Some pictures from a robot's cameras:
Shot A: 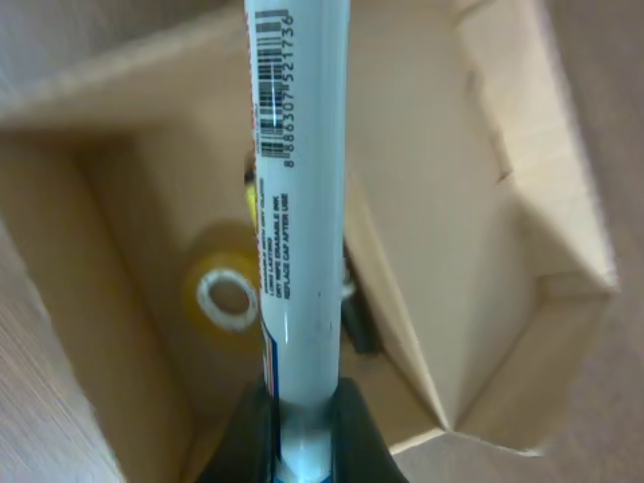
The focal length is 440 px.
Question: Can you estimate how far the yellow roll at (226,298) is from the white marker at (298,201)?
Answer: approx. 0.215 m

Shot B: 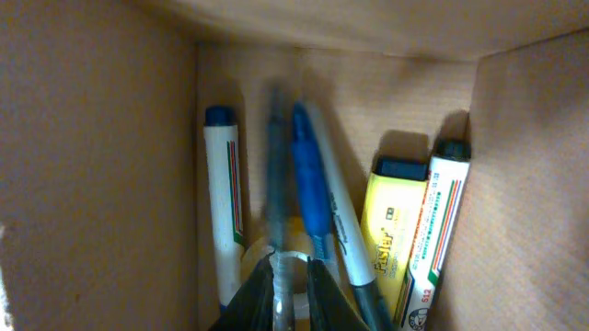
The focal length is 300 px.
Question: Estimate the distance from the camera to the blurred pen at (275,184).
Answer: approx. 0.147 m

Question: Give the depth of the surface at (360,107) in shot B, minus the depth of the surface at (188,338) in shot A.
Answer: -0.130 m

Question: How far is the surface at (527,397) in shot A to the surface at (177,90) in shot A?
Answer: approx. 0.218 m

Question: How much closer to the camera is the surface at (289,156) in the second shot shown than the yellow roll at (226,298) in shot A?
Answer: 0.128 m

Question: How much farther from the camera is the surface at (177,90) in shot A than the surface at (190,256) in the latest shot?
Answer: 0.065 m

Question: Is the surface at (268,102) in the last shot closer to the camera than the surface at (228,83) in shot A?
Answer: yep

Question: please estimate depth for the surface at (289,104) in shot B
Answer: approx. 0.141 m

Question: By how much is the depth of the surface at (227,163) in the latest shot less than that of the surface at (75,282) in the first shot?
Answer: 0.063 m

